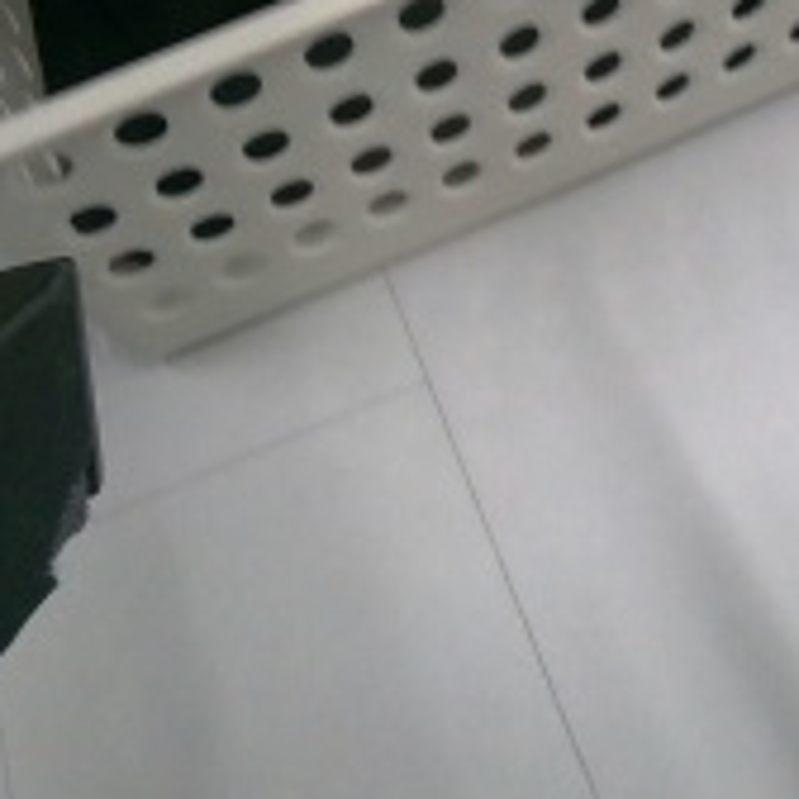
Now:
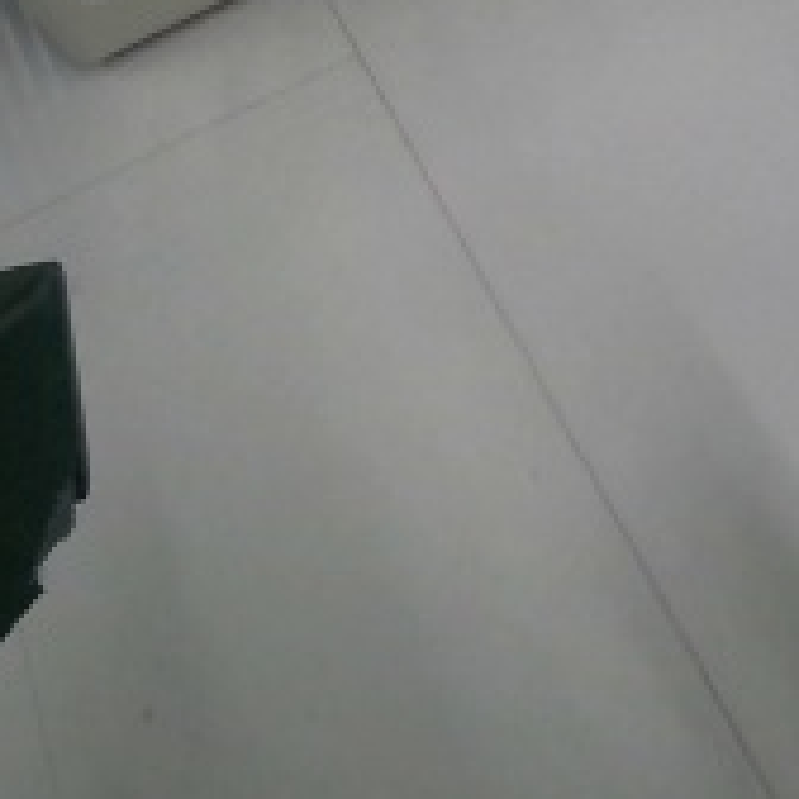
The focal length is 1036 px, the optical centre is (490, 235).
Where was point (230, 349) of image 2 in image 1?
[278, 730]
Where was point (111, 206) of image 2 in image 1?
[162, 535]
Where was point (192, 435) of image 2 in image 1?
out of view
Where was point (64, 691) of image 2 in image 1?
out of view
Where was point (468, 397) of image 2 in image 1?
out of view
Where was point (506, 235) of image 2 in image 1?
[571, 627]
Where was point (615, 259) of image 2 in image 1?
[684, 672]
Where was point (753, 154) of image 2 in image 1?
out of view
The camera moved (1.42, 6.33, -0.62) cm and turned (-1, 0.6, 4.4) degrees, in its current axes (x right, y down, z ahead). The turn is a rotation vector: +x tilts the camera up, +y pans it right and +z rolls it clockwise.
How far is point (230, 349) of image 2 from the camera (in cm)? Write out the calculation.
Same point in image 1: (278, 730)
Lens distortion: small
Without the rotation = (278, 730) rotated by (1, -0.6, -4.4) degrees = (306, 724)
Shift in y = 724 - 349 = 375 px
Pixels from centre = 724 - 235 = 489 px
Depth = (focal length * move down - pixels from centre * move ahead) / shift = (1036 * 6.33 - 489 * (-0.62)) / 375 = (6557.88 - (-303.18)) / 375 = 6861.06 / 375 = 18.3 cm
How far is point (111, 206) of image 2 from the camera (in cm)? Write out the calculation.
Same point in image 1: (162, 535)
Lens distortion: small
Without the rotation = (162, 535) rotated by (1, -0.6, -4.4) degrees = (175, 541)
Shift in y = 541 - 206 = 335 px
Pixels from centre = 541 - 235 = 306 px
Depth = (focal length * move down - pixels from centre * move ahead) / shift = (1036 * 6.33 - 306 * (-0.62)) / 335 = (6557.88 - (-189.72)) / 335 = 6747.6 / 335 = 20.1 cm
